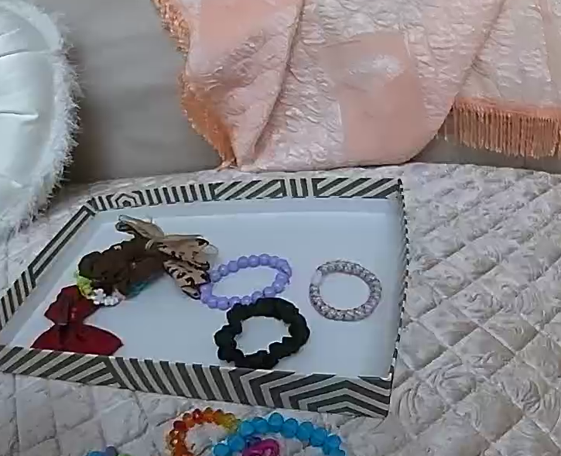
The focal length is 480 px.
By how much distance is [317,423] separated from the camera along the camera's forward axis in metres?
0.262

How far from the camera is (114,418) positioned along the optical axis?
28.3 centimetres

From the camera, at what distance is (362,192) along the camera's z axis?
17.11 inches

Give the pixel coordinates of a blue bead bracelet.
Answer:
(275, 454)

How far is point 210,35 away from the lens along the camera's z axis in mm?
512

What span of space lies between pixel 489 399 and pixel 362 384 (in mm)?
88

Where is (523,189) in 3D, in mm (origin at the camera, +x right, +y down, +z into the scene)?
(257, -54, 461)

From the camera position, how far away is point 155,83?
611 mm

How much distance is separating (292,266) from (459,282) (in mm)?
135

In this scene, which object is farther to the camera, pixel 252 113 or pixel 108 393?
pixel 252 113

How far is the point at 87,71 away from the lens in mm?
616

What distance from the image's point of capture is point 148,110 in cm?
63.3

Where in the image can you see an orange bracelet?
(194, 442)

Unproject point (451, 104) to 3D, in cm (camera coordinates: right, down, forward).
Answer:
(18.0, -13.5, 47.0)

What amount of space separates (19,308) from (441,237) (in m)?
0.384

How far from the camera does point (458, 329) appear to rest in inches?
12.30

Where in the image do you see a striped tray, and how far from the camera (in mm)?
(186,382), 278 mm

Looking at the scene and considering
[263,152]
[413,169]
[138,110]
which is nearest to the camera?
[413,169]

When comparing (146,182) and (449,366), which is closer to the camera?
(449,366)

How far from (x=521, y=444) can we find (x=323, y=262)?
0.695 ft
